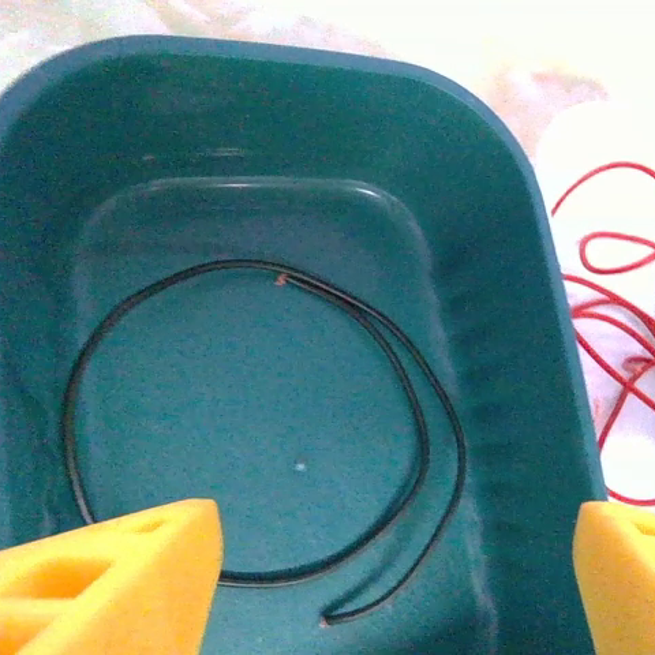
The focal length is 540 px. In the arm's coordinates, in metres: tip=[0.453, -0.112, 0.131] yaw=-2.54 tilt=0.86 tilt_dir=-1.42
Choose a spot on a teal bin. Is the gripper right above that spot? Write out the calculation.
Teal bin: pixel (501, 246)
Going straight down, the gripper lands at: (260, 474)
Gap right in the image ≈ 0.072 m
Gap up in the image ≈ 0.083 m
Image right, in the arm's axes = (cos(yaw), sin(yaw)) = (cos(-2.54), sin(-2.54)) = (-0.824, -0.566)
Image up, in the arm's axes = (-sin(yaw), cos(yaw)) = (0.566, -0.824)
Move = gap right × image right + gap up × image up = 0.072 × (-0.824, -0.566) + 0.083 × (0.566, -0.824) = (-0.012, -0.109) m
Goal = tip + move = (0.453, -0.112) + (-0.012, -0.109) = (0.441, -0.221) m
Length of the move = √((-0.012)² + (-0.109)²) = 0.110 m
Lined up (within 0.02 m)? 0.110 ≥ 0.02, so no
